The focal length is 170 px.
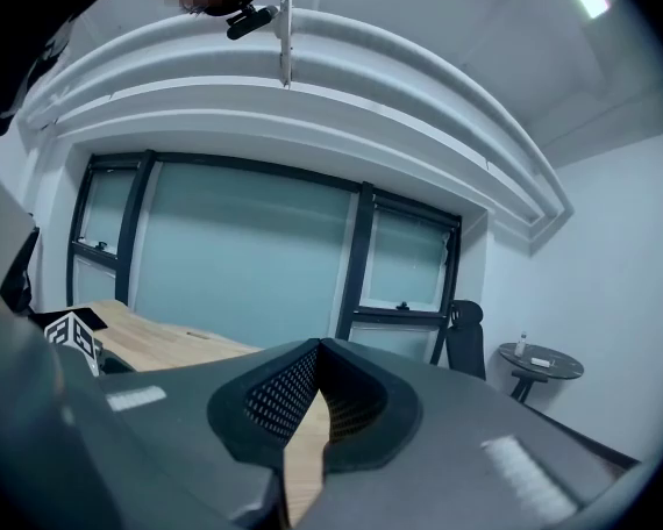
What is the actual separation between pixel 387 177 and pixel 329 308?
0.918m

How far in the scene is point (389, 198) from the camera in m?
1.143

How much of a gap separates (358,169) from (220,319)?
1280mm

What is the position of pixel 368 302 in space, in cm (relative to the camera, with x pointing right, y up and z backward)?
(25.7, -26.6, -121.4)

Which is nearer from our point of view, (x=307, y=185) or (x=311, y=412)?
(x=311, y=412)

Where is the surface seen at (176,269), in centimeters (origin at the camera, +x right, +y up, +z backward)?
(-103.0, -3.9, -93.6)

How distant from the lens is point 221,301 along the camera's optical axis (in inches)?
39.85

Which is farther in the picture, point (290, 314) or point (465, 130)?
point (290, 314)

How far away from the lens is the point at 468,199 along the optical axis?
99.0 cm

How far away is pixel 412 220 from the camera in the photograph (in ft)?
4.181

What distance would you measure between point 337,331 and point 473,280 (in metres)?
1.057

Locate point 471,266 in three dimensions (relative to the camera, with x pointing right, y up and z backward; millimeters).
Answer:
(1065, -24, -1148)

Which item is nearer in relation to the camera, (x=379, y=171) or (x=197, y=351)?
(x=197, y=351)

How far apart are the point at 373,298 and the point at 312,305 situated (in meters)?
0.436

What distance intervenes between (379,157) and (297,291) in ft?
3.076

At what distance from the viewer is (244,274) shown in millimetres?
1041

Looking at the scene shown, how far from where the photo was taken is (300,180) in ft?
3.587

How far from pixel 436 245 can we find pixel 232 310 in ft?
5.272

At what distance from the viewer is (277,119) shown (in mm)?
744

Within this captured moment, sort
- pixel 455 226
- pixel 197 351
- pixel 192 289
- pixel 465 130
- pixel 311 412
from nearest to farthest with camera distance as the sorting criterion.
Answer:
1. pixel 311 412
2. pixel 197 351
3. pixel 465 130
4. pixel 192 289
5. pixel 455 226

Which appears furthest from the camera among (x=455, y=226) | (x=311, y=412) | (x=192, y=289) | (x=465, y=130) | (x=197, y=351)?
(x=455, y=226)

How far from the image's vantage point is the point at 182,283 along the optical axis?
0.948m

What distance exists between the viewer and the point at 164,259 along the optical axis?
913 mm
